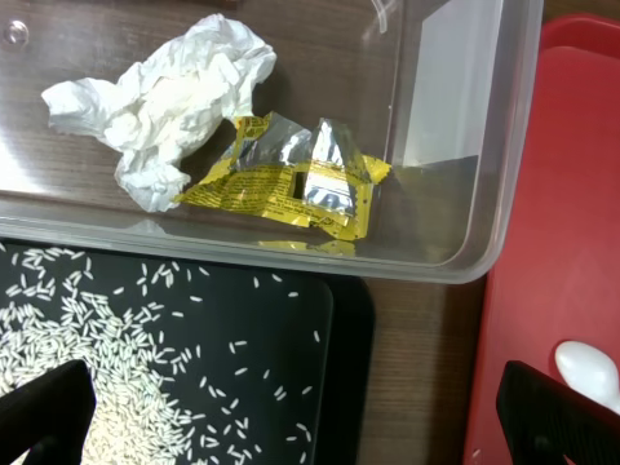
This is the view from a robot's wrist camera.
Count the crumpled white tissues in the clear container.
One tissue
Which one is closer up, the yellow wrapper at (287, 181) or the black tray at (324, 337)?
yellow wrapper
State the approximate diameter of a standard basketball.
About 24 centimetres
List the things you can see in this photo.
There is a clear plastic container with a crumpled white tissue and a torn yellow wrapper, a black tray with white grains, a red tray with a smooth white object, and a wooden surface, with dark gripper tips at the edges.
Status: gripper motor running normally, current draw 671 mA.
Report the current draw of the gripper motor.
The gripper motor is drawing 671 mA.
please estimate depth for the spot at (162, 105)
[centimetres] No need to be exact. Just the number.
19
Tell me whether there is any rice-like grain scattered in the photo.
Yes, white rice-like grains are scattered in the photo.
